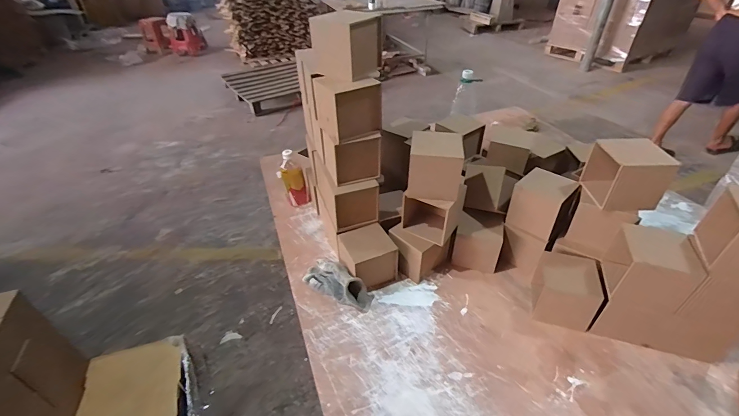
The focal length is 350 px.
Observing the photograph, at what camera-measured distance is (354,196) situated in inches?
32.46

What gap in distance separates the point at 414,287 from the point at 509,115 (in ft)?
3.424

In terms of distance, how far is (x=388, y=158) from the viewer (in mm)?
1198

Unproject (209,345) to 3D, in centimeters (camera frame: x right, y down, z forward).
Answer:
(-70.2, 60.0, 154.8)

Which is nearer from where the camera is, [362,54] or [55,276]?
[362,54]

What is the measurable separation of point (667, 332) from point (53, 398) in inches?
69.35

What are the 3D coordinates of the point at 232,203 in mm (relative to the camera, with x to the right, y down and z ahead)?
(-885, -31, 2292)

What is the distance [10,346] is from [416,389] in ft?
4.067

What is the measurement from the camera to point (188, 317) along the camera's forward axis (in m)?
1.685

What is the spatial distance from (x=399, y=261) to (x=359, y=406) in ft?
1.078

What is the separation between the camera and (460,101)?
1.195 m

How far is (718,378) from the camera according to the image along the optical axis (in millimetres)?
673

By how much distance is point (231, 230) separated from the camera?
219.2 centimetres

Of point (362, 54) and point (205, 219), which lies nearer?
point (362, 54)

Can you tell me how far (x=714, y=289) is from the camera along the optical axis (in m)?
0.607

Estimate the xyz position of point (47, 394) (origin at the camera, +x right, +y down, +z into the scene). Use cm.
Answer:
(-106.3, 61.5, 116.8)

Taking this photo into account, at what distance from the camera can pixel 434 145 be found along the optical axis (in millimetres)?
735

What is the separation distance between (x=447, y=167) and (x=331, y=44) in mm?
341

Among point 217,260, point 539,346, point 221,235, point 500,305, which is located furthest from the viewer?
point 221,235

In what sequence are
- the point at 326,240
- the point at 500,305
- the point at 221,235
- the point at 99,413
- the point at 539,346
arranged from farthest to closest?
1. the point at 221,235
2. the point at 99,413
3. the point at 326,240
4. the point at 500,305
5. the point at 539,346

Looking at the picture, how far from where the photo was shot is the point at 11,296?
1.101 metres

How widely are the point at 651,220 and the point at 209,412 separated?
5.306ft
